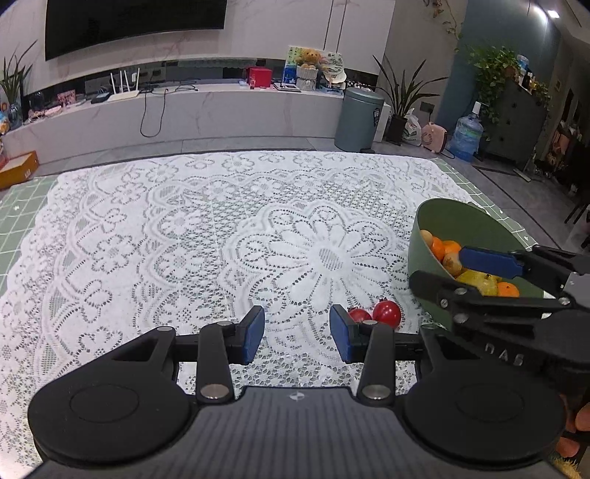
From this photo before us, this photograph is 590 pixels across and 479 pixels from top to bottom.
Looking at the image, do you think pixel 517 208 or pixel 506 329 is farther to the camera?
pixel 517 208

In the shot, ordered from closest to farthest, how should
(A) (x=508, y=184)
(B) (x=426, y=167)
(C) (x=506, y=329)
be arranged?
1. (C) (x=506, y=329)
2. (B) (x=426, y=167)
3. (A) (x=508, y=184)

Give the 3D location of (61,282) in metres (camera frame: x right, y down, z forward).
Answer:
(-0.284, 0.044, 0.241)

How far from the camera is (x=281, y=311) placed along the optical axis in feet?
0.896

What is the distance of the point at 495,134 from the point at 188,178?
9.764ft

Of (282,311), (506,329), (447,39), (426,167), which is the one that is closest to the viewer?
(506,329)

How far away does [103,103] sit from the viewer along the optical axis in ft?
3.817

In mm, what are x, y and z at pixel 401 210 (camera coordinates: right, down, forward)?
(184, -62, 454)

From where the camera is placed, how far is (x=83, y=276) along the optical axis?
256 millimetres

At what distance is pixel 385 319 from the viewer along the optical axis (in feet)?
0.844

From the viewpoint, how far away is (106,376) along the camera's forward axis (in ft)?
0.184

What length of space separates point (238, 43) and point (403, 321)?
6.088 ft

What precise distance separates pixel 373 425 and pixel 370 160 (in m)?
0.615

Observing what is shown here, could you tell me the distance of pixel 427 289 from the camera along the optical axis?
0.167m

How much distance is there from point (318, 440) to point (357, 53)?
7.274 ft

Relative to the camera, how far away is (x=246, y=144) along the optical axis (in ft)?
5.150

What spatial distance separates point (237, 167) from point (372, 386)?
47.4 cm

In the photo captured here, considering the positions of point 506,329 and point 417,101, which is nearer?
point 506,329

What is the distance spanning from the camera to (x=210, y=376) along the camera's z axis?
6.8 cm

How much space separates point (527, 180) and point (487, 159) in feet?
2.247

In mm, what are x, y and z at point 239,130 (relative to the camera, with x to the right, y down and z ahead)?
(-354, -726, 1596)

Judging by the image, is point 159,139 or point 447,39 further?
point 447,39

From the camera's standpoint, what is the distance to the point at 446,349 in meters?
0.081
